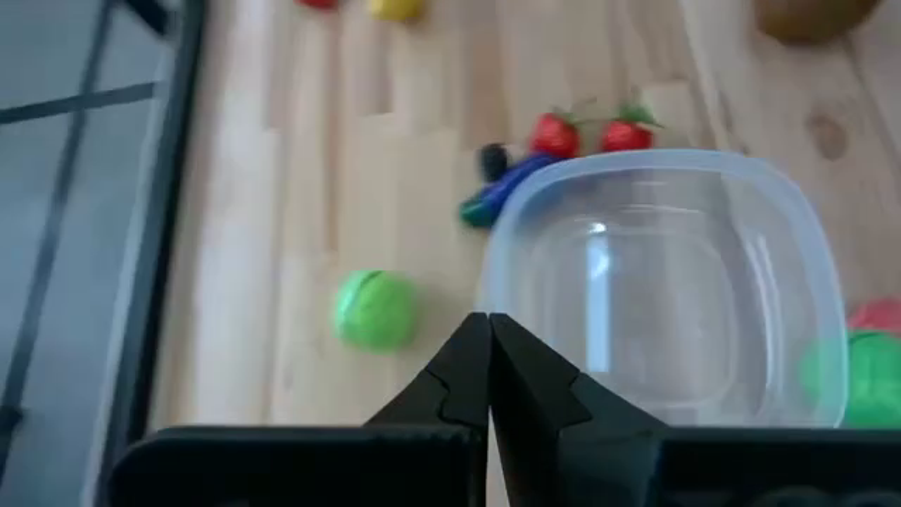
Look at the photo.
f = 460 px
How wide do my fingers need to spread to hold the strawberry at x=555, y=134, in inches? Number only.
1.2

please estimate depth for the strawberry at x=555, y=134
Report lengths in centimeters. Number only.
29.9

